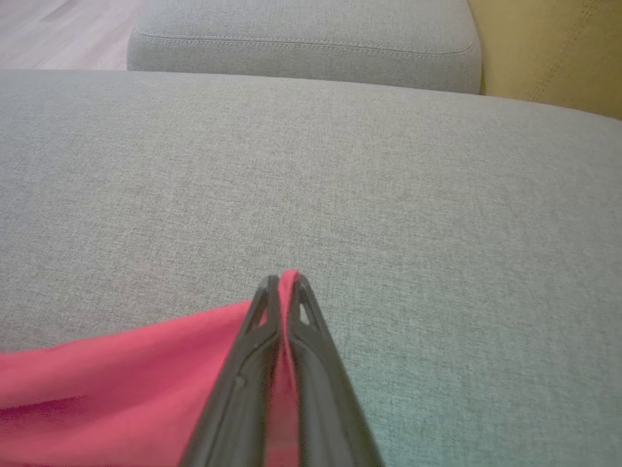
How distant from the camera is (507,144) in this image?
0.891 ft

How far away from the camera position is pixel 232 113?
10.72 inches

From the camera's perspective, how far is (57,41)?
1215mm

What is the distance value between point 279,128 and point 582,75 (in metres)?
0.372

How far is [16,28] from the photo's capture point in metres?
1.303

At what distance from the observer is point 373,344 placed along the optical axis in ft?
0.517

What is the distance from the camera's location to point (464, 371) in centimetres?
15.4

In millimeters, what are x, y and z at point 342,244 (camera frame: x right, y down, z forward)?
(18, 7, 192)

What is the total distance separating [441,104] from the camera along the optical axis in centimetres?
31.4

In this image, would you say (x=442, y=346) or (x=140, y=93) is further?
(x=140, y=93)

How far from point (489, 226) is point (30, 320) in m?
0.270

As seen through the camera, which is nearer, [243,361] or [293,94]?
[243,361]

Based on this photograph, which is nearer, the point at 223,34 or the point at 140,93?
the point at 140,93

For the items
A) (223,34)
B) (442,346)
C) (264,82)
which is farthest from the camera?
(223,34)

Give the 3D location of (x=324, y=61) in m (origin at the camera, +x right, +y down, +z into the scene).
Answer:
(0.017, -0.240, 0.470)

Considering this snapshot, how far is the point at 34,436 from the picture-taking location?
11.3 centimetres

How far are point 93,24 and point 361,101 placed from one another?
159.2 cm

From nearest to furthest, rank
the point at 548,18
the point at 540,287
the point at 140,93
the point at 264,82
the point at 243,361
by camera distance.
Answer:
1. the point at 243,361
2. the point at 540,287
3. the point at 140,93
4. the point at 264,82
5. the point at 548,18

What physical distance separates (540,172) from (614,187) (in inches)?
2.20

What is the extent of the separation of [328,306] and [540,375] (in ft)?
0.347

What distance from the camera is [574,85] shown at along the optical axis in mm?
403

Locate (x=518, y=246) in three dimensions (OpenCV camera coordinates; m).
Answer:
(0.124, 0.008, 0.203)

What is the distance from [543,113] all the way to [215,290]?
34.2cm
